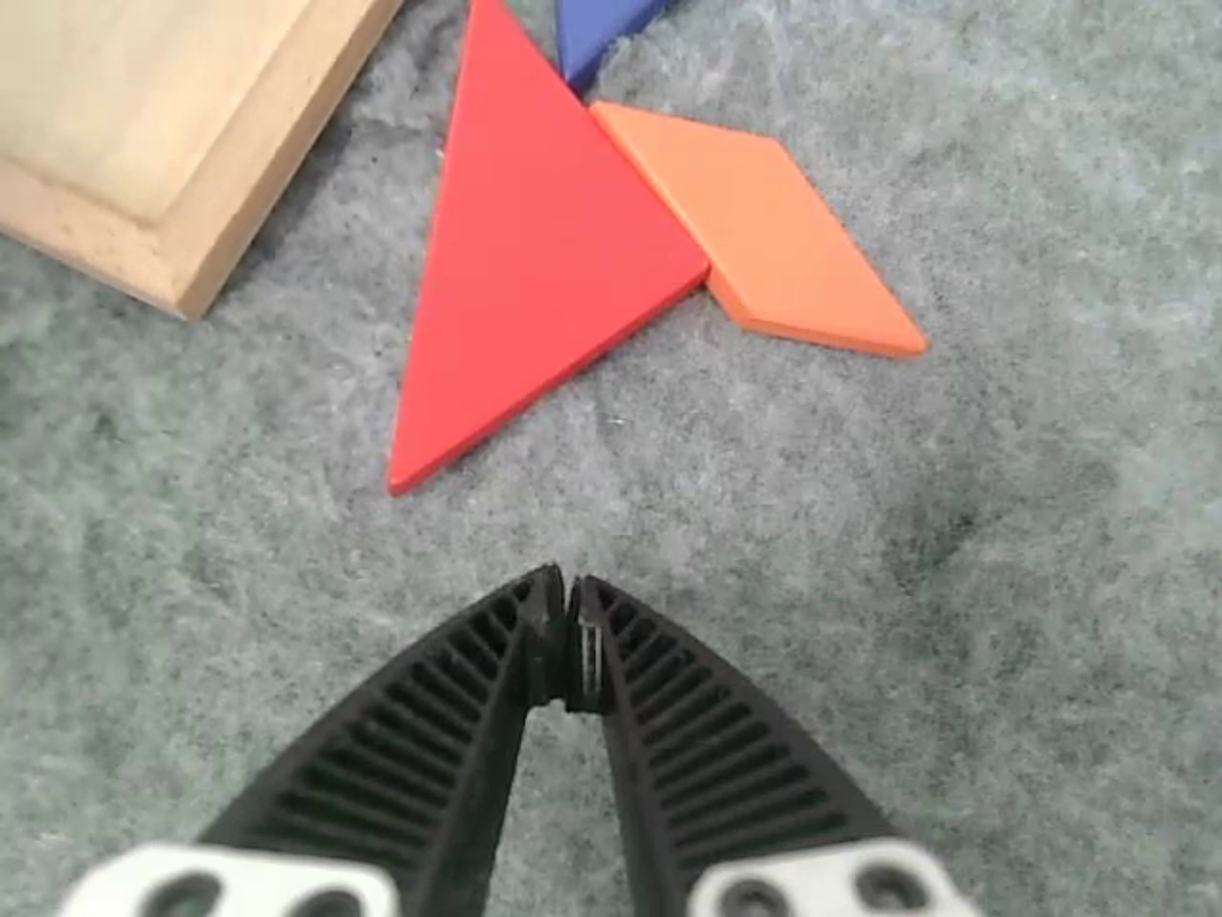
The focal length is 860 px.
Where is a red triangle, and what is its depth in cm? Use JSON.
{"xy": [558, 253], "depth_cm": 14.9}
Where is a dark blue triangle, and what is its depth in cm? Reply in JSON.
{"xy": [583, 46], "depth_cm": 15.9}
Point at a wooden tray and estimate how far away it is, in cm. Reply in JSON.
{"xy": [159, 119], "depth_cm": 14.9}
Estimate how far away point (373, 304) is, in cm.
15.2
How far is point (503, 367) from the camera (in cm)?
14.3
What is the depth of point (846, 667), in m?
0.153
